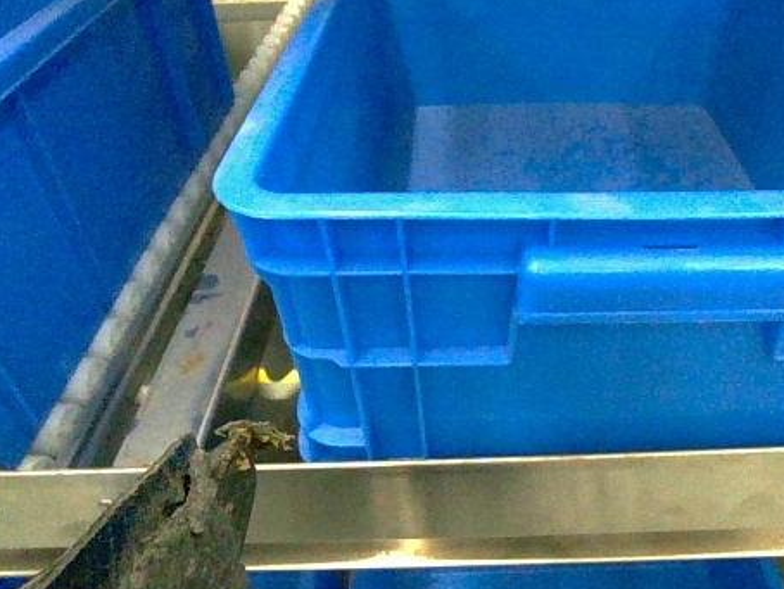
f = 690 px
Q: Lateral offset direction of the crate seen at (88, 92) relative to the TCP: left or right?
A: left
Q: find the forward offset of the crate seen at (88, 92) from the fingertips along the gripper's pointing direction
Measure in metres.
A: 0.344m
